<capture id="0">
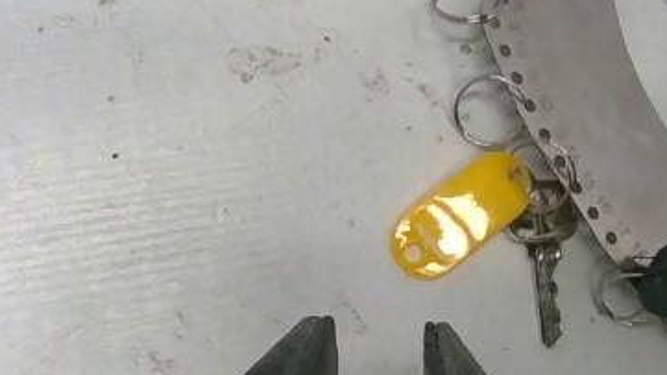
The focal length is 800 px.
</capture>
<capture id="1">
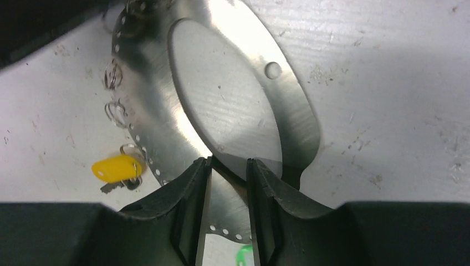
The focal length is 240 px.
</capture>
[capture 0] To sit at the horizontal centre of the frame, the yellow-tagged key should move left.
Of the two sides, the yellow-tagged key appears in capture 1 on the left.
